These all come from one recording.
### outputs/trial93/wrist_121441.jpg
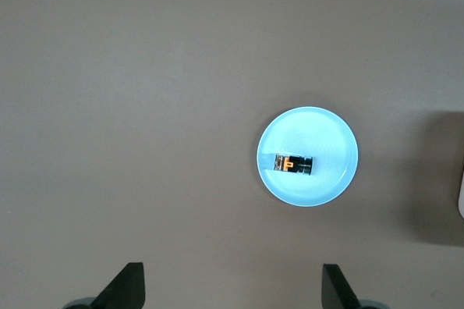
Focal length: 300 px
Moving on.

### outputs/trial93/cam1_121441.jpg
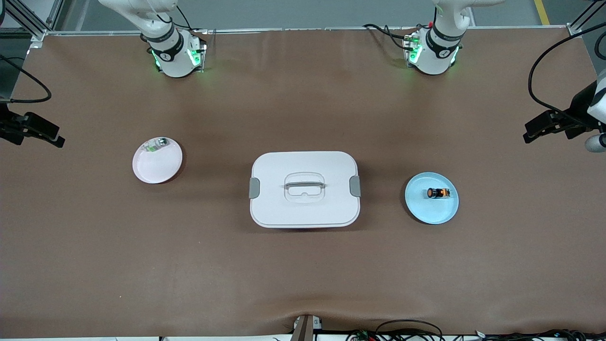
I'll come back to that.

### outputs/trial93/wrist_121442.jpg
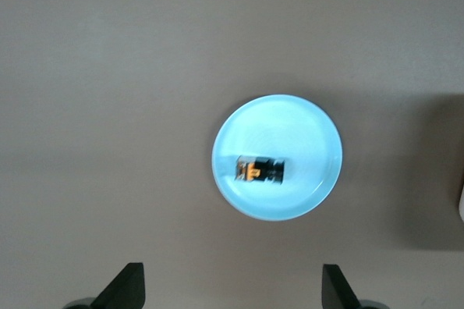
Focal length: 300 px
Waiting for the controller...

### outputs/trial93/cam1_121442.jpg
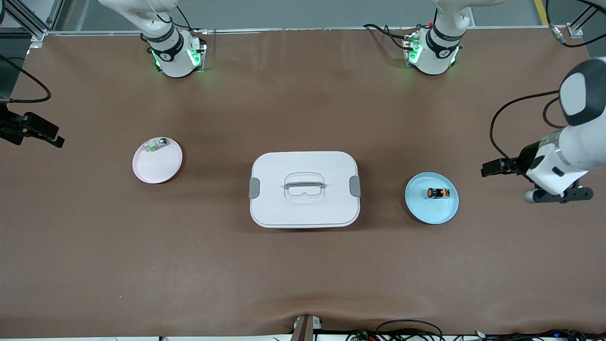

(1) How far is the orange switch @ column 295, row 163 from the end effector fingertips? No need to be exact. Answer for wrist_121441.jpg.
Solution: Around 39 cm
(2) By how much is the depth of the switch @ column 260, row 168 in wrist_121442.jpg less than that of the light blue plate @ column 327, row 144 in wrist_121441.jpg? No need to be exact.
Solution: 15 cm
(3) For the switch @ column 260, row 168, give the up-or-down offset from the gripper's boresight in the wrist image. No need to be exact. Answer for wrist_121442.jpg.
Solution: 4 cm up
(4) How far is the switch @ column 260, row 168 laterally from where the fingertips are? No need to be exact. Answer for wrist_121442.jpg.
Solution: 2 cm right
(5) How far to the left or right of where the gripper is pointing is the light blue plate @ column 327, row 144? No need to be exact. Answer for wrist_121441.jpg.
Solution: 15 cm right
